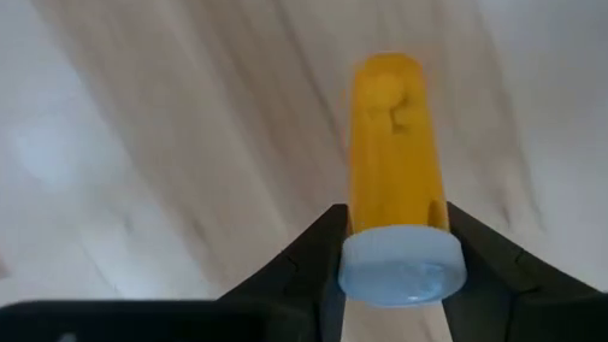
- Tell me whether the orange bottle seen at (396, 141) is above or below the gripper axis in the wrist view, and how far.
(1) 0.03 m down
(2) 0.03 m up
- 2
